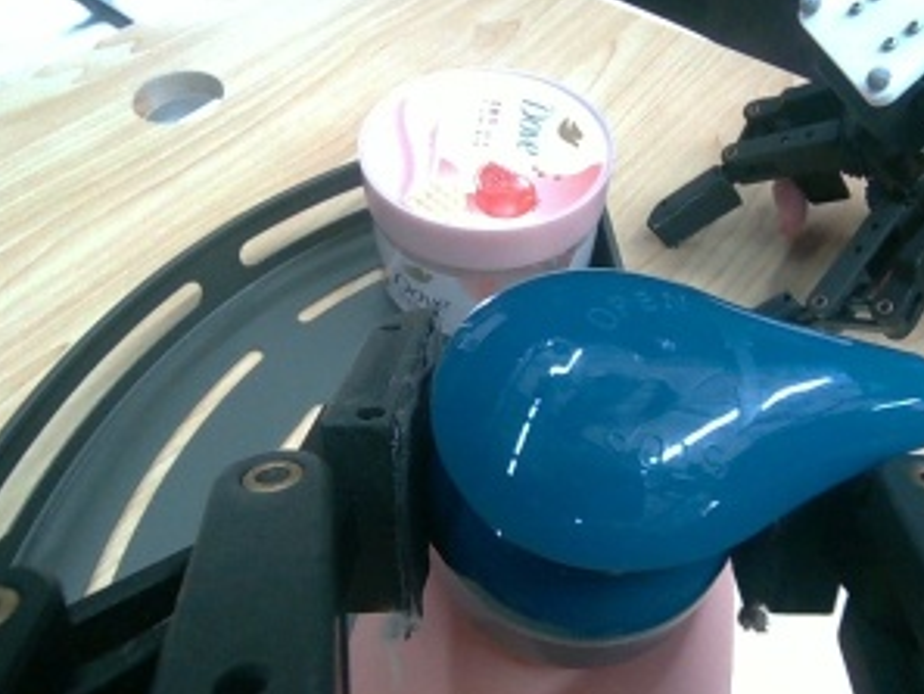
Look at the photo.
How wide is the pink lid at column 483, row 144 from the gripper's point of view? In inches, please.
roughly 3.5 inches
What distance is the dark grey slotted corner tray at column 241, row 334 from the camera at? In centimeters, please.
roughly 28.4 centimeters
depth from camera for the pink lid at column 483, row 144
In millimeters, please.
roughly 252 millimeters
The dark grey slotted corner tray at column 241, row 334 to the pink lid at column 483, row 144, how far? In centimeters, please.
roughly 12.9 centimeters
